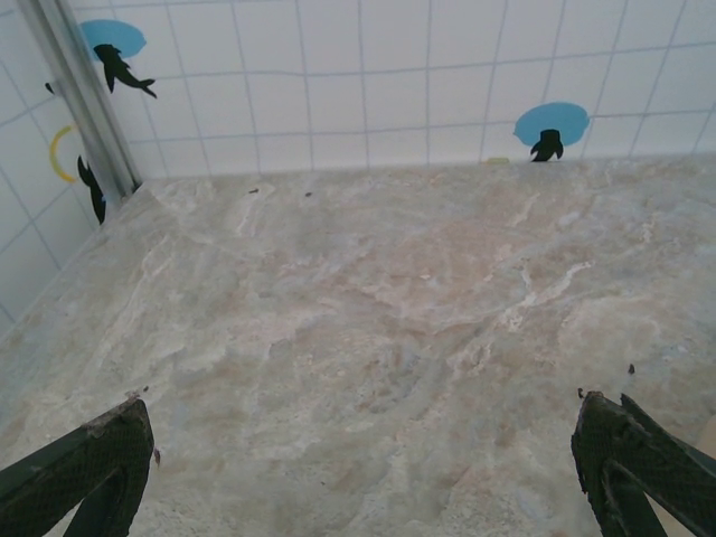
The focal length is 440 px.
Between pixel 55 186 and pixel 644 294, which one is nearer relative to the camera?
pixel 644 294

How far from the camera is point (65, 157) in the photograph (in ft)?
1.696

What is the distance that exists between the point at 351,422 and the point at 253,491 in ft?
0.232

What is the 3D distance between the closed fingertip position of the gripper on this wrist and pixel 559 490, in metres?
0.201

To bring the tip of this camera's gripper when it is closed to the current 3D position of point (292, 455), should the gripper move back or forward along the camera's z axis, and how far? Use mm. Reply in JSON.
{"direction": "forward", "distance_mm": 170}

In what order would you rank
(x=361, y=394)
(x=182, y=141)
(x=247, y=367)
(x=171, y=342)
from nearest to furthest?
(x=361, y=394) → (x=247, y=367) → (x=171, y=342) → (x=182, y=141)

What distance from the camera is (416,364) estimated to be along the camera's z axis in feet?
1.028

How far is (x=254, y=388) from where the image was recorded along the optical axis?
0.306m

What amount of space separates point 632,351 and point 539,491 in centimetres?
13.2

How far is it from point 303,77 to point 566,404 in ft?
1.473

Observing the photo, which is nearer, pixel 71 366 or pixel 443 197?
pixel 71 366

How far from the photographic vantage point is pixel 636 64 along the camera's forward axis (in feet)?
1.645

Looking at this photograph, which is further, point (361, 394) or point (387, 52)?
point (387, 52)

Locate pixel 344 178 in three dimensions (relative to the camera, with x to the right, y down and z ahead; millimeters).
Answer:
(-16, -113, 538)

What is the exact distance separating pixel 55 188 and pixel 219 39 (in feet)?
0.841

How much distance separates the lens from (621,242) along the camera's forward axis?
1.321 ft

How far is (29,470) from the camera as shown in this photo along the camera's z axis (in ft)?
0.212

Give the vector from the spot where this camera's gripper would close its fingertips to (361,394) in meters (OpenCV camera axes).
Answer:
(0.002, 0.051, 0.201)

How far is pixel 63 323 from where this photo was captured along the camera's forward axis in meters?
0.373

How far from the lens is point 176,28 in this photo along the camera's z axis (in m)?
0.497

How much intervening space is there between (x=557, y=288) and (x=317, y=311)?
0.656 ft

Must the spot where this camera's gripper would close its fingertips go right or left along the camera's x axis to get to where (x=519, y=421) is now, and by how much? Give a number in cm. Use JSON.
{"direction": "right", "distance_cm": 10.0}

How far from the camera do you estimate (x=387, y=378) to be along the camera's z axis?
12.00 inches

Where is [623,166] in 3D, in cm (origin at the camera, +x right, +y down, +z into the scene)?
(31.6, -12.4, 51.3)

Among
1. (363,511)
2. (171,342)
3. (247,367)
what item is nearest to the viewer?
(363,511)

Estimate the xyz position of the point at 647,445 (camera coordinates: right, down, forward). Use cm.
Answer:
(4.8, 2.9, 7.1)

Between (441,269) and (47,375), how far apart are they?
1.074 ft
